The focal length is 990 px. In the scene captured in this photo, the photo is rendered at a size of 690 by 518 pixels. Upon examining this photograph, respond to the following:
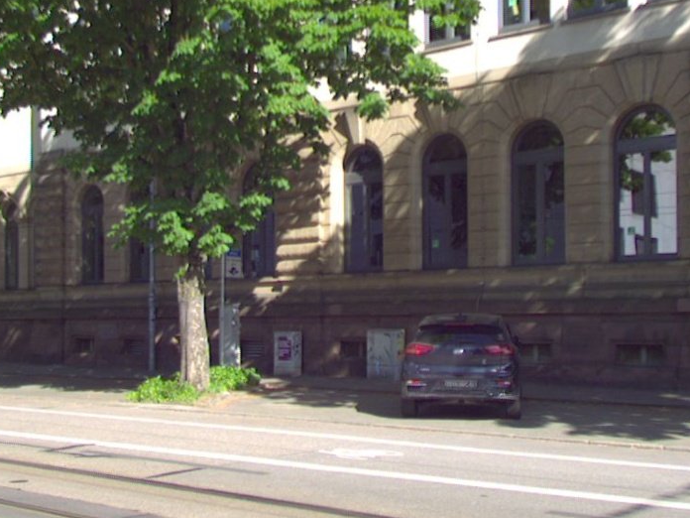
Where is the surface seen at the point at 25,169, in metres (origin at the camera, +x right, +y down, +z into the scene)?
(-10.63, -2.90, 32.42)

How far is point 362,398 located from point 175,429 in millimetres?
5657

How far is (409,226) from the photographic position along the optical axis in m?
22.4

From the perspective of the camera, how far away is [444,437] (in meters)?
12.8

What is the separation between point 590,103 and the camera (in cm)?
1992

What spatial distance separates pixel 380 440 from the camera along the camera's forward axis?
1233 cm

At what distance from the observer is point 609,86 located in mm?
19744

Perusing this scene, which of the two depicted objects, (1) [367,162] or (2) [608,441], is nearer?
(2) [608,441]

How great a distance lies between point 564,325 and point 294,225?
7.38m

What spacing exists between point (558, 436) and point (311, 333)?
1130cm

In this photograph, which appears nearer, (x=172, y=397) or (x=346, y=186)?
(x=172, y=397)

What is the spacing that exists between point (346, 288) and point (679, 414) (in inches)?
381

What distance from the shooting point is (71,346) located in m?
29.2

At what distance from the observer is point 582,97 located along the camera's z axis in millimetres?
20012

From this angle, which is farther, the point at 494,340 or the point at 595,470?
the point at 494,340

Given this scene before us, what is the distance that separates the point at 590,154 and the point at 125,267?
14.2 m

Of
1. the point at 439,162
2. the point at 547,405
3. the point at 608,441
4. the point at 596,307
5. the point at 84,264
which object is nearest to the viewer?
the point at 608,441

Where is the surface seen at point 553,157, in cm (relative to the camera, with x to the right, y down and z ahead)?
(427, -203, 2074)

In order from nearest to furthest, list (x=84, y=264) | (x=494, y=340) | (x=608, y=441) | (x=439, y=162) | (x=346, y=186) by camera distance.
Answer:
(x=608, y=441) < (x=494, y=340) < (x=439, y=162) < (x=346, y=186) < (x=84, y=264)

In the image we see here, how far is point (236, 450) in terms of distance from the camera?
11129 mm

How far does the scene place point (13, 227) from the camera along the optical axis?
110 ft

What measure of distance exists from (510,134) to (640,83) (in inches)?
114

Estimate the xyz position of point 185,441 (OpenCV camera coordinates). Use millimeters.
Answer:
(-1944, 2151, 11860)
